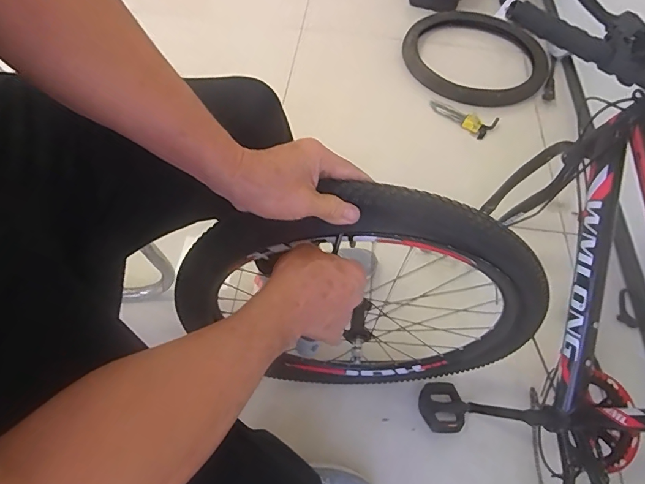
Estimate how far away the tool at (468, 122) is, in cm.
130.0
